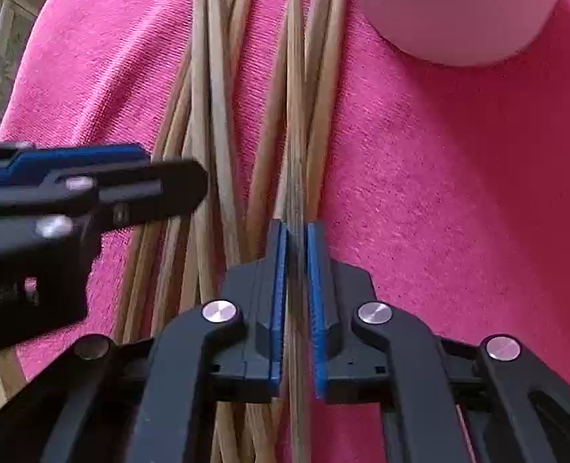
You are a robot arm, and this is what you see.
> What's the depth of point 254,115 in this frame? Use centimetres.
14.1 cm
> distance camera point 240,118
Use centimetres.
14.2 cm
> Let me check the distance from point 255,437 to point 240,118. Use centimetres.
11.3 cm
> Give me the direct distance from point 183,291 to point 297,253. Use centimetres.
4.6 cm
> Measure how far point 168,420 and point 374,353 are from each other. Use centimetres.
4.1 cm
